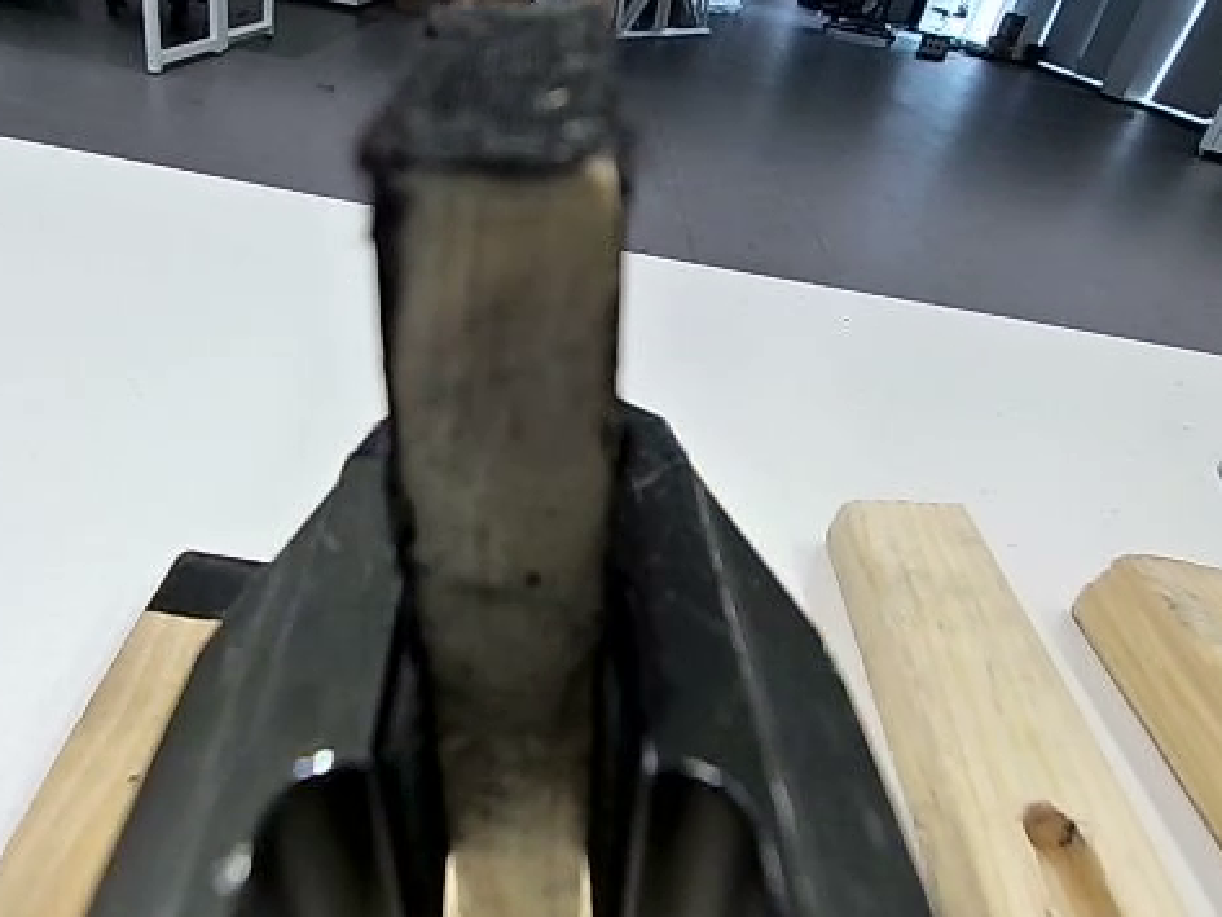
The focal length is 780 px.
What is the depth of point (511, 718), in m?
0.064
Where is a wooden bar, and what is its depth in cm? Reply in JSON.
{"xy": [498, 275], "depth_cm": 4.9}
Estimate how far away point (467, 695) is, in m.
0.063
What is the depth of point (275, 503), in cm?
18.3
